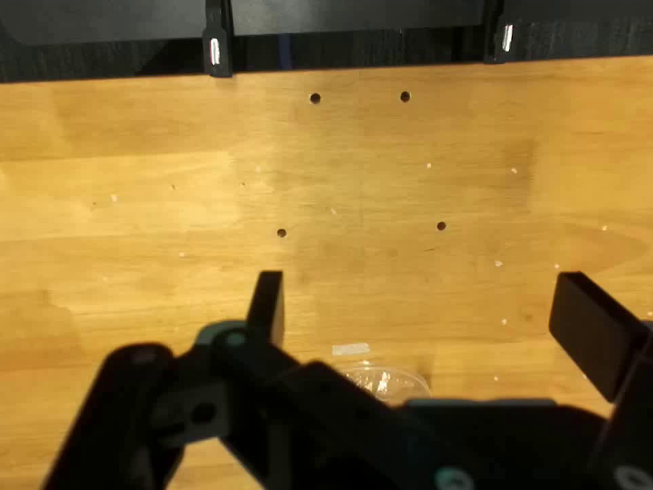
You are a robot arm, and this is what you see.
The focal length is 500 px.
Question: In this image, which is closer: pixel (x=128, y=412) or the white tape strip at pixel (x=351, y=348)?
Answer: I'd say pixel (x=128, y=412).

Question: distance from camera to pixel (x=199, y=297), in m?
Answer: 0.529m, roughly.

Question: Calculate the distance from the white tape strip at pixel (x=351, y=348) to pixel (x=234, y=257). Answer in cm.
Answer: That's roughly 16.5cm.

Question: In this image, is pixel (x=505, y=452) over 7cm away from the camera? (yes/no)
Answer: yes

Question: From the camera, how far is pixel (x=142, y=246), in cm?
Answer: Approximately 50.7cm.

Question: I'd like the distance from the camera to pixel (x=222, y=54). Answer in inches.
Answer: Its depth is about 16.8in.

